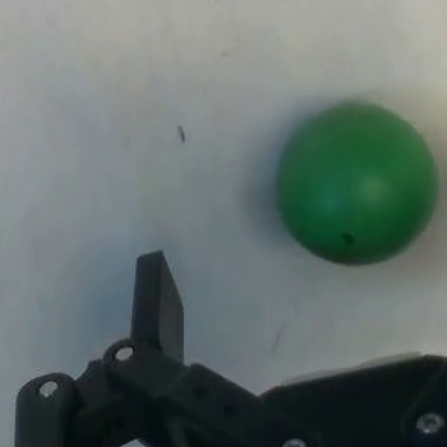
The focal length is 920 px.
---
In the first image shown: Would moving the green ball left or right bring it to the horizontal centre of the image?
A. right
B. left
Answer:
B. left
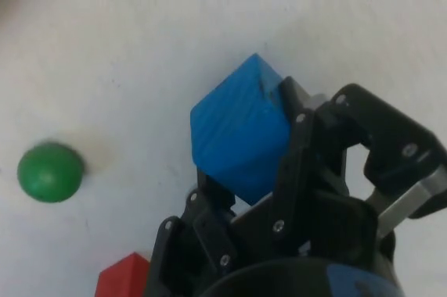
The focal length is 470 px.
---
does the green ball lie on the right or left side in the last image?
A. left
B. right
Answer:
A. left
